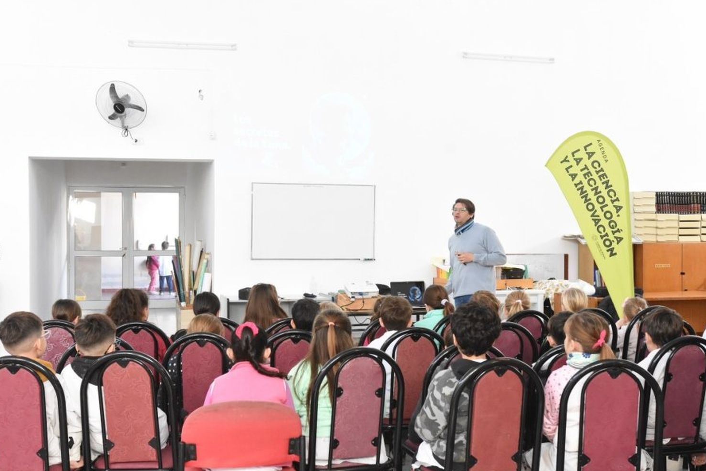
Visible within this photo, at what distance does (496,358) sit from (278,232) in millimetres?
5560

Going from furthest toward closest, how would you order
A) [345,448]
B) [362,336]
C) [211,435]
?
[362,336] → [345,448] → [211,435]

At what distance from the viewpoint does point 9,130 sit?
767cm

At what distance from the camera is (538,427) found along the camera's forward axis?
2.86 m

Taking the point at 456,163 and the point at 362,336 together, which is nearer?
the point at 362,336

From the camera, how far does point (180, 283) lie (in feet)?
28.6

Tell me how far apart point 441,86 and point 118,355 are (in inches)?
248

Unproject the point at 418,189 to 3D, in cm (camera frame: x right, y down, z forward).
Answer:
(74, -52, 848)

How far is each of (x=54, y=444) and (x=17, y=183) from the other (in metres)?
5.54

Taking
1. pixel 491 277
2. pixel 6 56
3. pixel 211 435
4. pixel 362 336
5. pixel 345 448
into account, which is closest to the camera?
pixel 211 435

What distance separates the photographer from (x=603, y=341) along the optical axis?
10.4 ft

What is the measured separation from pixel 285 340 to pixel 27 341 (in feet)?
3.91

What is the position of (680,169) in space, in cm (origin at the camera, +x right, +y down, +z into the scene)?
(394, -80, 909)

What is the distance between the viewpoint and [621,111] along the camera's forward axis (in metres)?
8.91

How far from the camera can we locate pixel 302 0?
8207 millimetres

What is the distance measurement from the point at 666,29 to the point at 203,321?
24.5 feet

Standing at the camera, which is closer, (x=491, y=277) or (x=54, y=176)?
(x=491, y=277)

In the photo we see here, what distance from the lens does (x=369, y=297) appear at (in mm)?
7554

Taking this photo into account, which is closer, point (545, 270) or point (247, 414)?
point (247, 414)

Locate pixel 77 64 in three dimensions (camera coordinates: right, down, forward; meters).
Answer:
(-2.84, -1.77, 7.82)

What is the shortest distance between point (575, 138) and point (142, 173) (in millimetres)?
7541

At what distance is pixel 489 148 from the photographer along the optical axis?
8.61 metres

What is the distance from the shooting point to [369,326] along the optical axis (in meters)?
4.32
